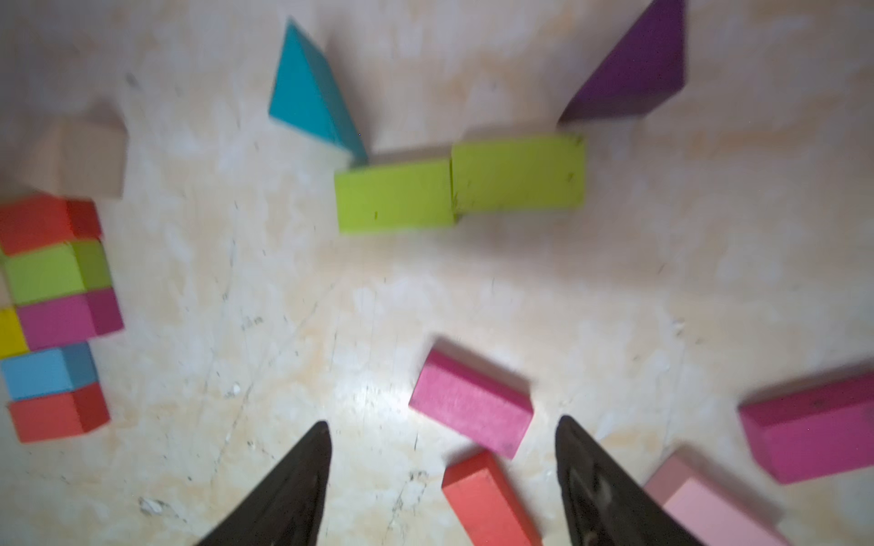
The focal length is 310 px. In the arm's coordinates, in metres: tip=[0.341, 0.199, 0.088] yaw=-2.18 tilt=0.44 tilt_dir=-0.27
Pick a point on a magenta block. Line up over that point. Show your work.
Magenta block: pixel (462, 399)
Where the gripper would land: (459, 363)
Error right in the image ≈ 0.002 m
Error up in the image ≈ -0.015 m
Image right, in the arm's axes = (cos(yaw), sin(yaw)) = (cos(-2.18), sin(-2.18)) = (-0.572, -0.820)
Image up, in the arm's axes = (-sin(yaw), cos(yaw)) = (0.820, -0.572)
Move = error right * image right + error up * image up = 0.002 * (-0.572, -0.820) + (-0.015) * (0.820, -0.572) = (-0.013, 0.007) m
Goal = tip + move = (0.341, 0.199) + (-0.013, 0.007) = (0.328, 0.206) m
Length of the move = sqrt((-0.013)^2 + 0.007^2) = 0.015 m
Lined up before the move (within 0.02 m)? 0.015 < 0.02, so yes
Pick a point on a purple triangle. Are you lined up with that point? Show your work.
Purple triangle: pixel (638, 76)
Where the gripper would land: (459, 363)
Error right in the image ≈ 0.071 m
Error up in the image ≈ 0.119 m
Image right, in the arm's axes = (cos(yaw), sin(yaw)) = (cos(-2.18), sin(-2.18)) = (-0.572, -0.820)
Image up, in the arm's axes = (-sin(yaw), cos(yaw)) = (0.820, -0.572)
Move = error right * image right + error up * image up = 0.071 * (-0.572, -0.820) + 0.119 * (0.820, -0.572) = (0.057, -0.126) m
Goal = tip + move = (0.341, 0.199) + (0.057, -0.126) = (0.398, 0.073) m
Length of the move = sqrt(0.057^2 + (-0.126)^2) = 0.138 m
Lined up (within 0.02 m)? 0.138 >= 0.02, so no
